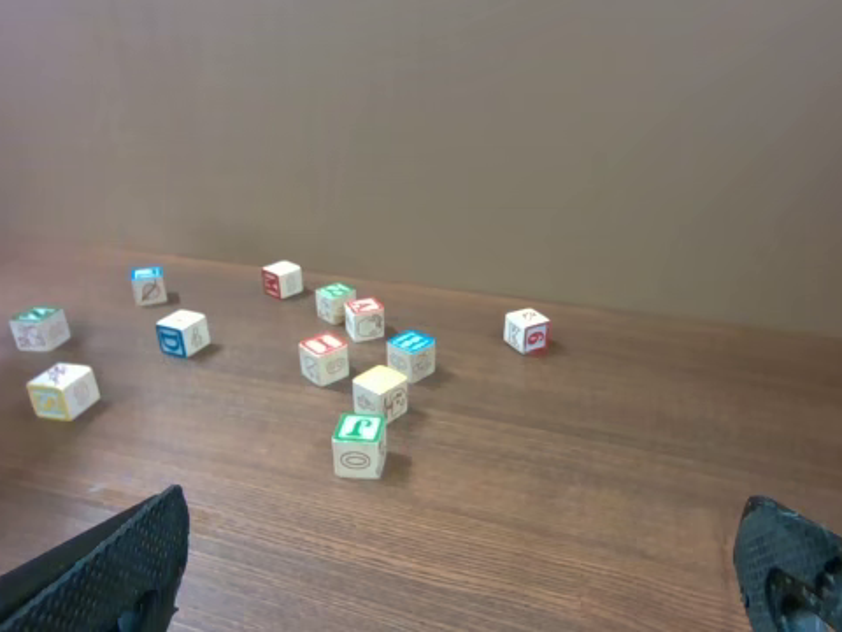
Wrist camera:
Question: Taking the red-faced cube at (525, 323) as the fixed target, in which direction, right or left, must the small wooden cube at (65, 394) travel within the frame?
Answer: right

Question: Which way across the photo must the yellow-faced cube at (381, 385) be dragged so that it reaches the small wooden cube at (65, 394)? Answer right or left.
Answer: left

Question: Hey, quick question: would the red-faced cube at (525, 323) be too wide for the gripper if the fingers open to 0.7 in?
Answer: yes

